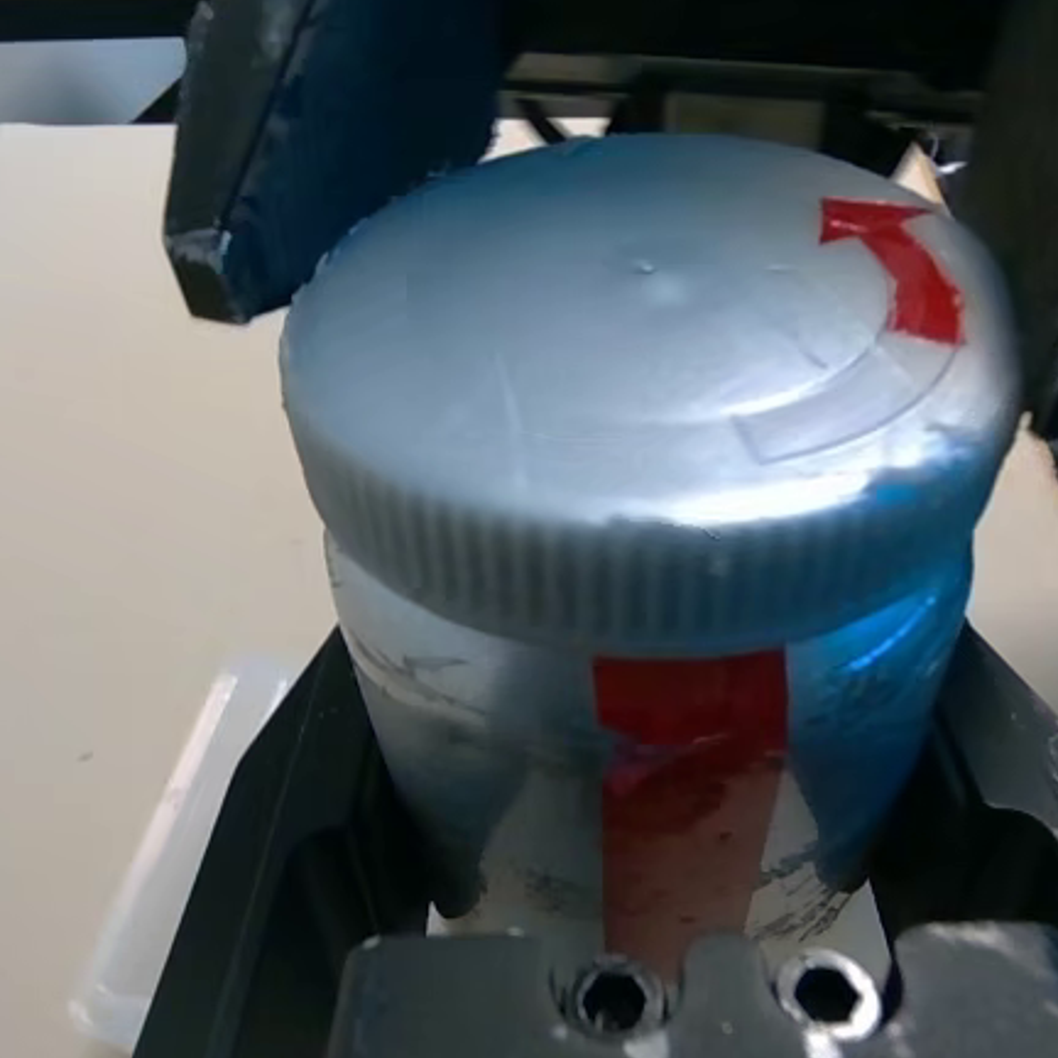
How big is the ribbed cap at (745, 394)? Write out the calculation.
Physical size ~ 5.0 cm
Edge pixels: (285, 394), (1015, 394)
Apparent size = 1015 - 285 = 730 px
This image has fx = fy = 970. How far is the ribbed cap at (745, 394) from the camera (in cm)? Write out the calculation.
Distance = focal length * physical size / apparent size = 970 * 5.0 / 730 = 6.6 cm
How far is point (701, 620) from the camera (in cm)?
6.1
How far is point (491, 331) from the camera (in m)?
0.07
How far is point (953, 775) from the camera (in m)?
0.08
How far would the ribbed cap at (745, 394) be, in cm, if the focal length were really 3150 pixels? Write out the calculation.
Distance = focal length * physical size / apparent size = 3150 * 5.0 / 730 = 21.6 cm
